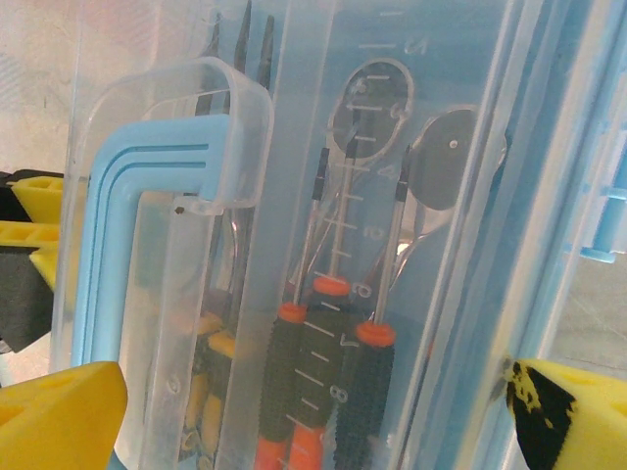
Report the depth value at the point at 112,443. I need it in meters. 0.089 meters.
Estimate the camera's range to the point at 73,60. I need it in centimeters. 37.3 centimeters.
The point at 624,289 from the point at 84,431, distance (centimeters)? 18.0 centimeters.
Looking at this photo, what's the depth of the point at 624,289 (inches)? 5.7 inches.
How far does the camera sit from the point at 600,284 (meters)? 0.149 meters.
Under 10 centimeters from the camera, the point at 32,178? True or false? False.
